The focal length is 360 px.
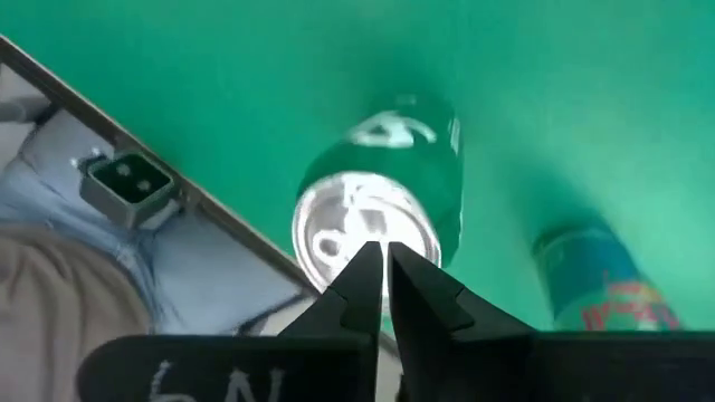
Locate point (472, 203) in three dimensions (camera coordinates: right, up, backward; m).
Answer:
(0.077, -0.003, -0.237)

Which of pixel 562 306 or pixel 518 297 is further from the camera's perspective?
pixel 518 297

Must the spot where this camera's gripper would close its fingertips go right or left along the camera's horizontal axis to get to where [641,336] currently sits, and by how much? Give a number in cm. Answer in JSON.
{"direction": "right", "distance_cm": 1.8}

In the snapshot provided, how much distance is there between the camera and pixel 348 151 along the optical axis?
123mm

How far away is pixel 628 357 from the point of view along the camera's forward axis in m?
0.035

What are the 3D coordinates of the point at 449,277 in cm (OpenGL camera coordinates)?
(2.1, -1.7, -8.1)

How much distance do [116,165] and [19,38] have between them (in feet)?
0.411

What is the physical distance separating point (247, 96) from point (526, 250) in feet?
0.700

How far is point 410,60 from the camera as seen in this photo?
208 millimetres

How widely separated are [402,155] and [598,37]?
139mm

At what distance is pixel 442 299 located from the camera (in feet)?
0.230

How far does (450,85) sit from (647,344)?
0.630 feet

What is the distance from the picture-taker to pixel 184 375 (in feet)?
0.115

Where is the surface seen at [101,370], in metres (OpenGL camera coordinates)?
(-0.025, -0.017, -0.035)

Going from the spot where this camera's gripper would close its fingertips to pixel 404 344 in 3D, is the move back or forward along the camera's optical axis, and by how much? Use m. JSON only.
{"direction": "back", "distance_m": 0.022}

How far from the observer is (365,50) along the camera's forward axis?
0.694ft

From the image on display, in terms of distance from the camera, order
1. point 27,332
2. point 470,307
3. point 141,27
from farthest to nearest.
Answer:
point 27,332 → point 141,27 → point 470,307

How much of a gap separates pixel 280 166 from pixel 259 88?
0.055m

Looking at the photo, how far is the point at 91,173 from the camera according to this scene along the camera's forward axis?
24.7 centimetres

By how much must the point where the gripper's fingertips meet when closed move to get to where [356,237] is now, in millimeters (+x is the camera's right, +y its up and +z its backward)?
(-10, 7, -6)

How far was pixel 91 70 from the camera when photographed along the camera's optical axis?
268 millimetres

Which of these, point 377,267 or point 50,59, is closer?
point 377,267

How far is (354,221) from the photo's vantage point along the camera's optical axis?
0.374 ft

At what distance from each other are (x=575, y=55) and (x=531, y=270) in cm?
13.8

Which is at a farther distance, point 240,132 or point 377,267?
point 240,132

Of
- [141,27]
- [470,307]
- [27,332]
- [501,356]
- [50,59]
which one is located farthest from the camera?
[27,332]

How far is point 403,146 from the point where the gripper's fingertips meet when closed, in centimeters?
4.1
